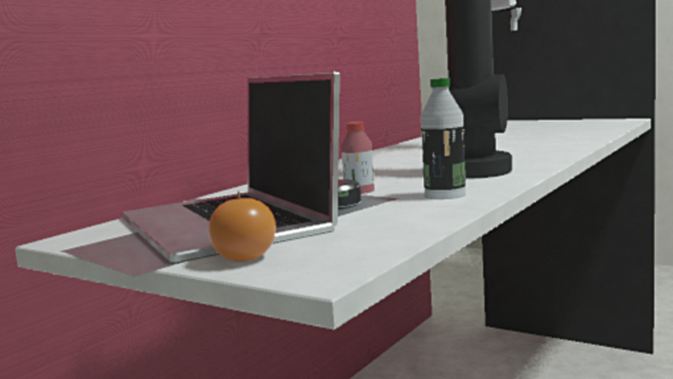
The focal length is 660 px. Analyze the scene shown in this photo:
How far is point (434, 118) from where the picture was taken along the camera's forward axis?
3.326 ft

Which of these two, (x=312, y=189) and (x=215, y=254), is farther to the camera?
(x=312, y=189)

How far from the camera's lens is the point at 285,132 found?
39.43 inches

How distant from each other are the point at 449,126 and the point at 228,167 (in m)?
0.74

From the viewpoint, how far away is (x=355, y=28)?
6.689 feet

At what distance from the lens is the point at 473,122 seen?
119.4cm

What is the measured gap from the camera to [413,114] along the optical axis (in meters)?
2.37

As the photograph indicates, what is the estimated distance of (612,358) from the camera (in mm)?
2093

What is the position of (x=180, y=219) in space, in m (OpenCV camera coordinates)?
(-0.231, 0.044, 0.974)

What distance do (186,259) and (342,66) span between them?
129.6 cm

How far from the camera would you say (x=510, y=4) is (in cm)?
145.4

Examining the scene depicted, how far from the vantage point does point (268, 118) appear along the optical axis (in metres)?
1.06

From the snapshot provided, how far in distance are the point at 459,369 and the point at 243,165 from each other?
1.00m

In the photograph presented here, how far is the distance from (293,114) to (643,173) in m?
1.45

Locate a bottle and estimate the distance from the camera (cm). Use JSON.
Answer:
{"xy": [442, 144], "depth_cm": 101.8}

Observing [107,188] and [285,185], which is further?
[107,188]

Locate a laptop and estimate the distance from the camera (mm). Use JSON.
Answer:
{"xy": [275, 169], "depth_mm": 1046}

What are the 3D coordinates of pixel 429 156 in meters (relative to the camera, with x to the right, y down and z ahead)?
(0.146, -0.052, 1.033)

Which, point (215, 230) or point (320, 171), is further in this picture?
point (320, 171)
